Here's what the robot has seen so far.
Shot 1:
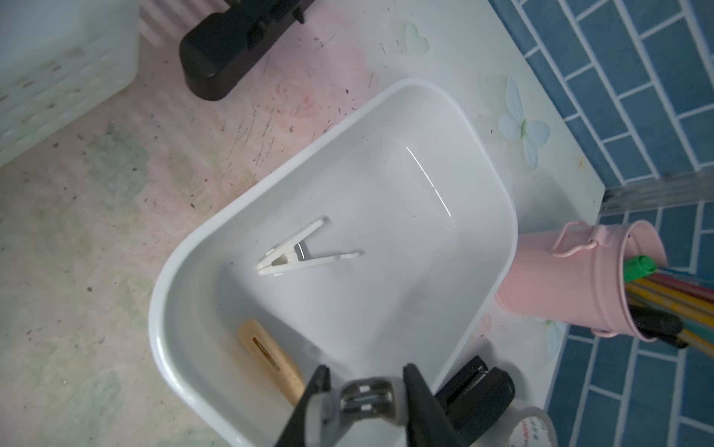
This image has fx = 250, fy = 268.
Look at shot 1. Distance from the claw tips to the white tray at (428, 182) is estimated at 193 millimetres.
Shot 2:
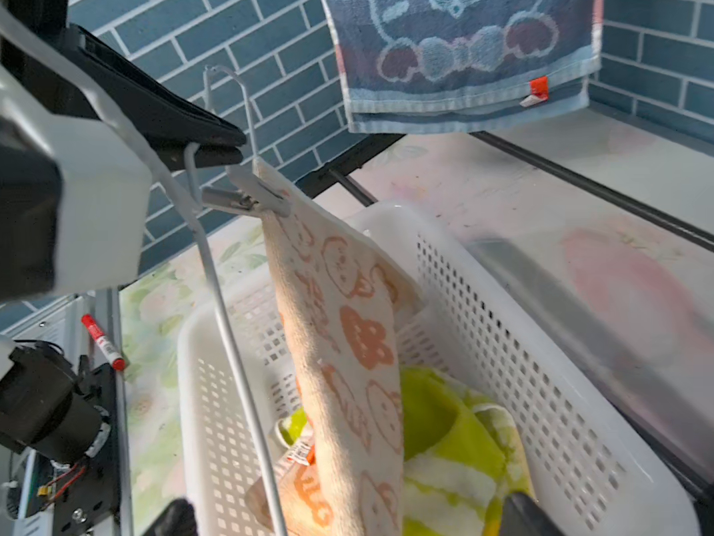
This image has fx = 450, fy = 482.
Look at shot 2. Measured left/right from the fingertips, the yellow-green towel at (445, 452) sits 75 millimetres right.
